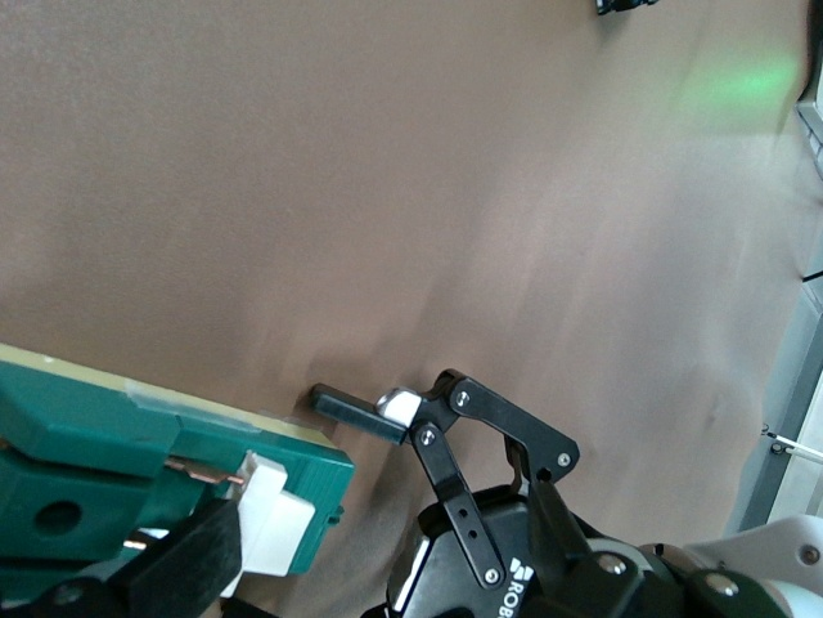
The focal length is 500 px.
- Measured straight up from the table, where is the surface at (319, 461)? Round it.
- about 3 centimeters
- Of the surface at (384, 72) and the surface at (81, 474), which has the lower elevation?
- the surface at (384, 72)
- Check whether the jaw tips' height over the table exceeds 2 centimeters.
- yes
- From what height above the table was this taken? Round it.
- about 17 centimeters
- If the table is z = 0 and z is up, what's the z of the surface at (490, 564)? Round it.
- about 6 centimeters
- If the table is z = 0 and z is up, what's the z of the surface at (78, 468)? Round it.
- about 5 centimeters
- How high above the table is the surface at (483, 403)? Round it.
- about 5 centimeters
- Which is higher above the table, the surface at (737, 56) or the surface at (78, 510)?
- the surface at (78, 510)
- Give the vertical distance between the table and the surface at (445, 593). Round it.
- about 6 centimeters
